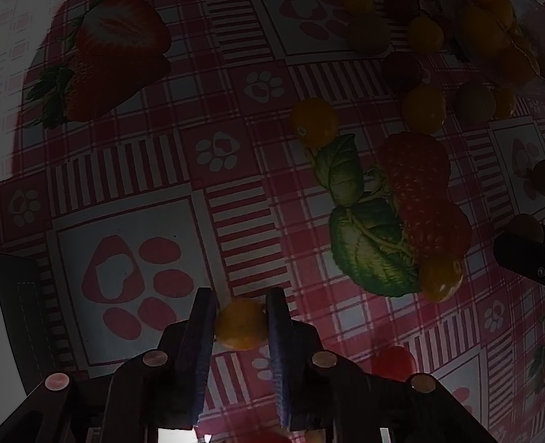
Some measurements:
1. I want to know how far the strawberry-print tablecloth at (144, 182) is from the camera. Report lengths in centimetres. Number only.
12.9
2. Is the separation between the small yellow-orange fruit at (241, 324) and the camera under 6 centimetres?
No.
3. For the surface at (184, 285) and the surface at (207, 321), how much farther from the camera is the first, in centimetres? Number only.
2.8
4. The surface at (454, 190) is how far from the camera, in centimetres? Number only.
15.6
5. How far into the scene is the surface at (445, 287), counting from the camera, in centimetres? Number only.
12.9
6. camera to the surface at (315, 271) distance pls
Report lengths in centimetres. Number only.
13.6
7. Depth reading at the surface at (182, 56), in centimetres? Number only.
14.1
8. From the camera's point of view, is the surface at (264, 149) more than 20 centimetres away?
No.
